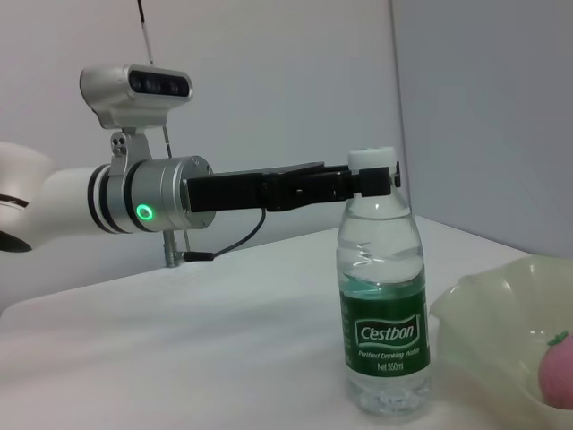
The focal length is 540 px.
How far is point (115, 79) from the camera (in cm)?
37.7
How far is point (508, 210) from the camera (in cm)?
65.4
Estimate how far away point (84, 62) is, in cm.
70.4
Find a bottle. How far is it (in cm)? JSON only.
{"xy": [379, 253], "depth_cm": 34.0}
